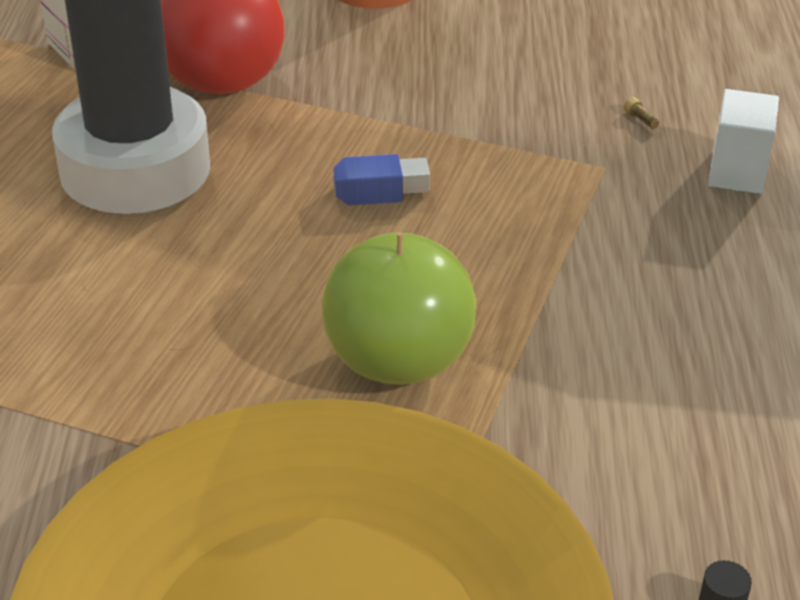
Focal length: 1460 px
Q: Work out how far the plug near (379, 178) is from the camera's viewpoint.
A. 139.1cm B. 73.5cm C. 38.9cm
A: B
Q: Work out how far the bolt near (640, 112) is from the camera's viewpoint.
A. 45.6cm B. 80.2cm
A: B
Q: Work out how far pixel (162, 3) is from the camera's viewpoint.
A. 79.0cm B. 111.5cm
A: A
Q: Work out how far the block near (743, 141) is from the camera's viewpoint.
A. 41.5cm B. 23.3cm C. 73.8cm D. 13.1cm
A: C
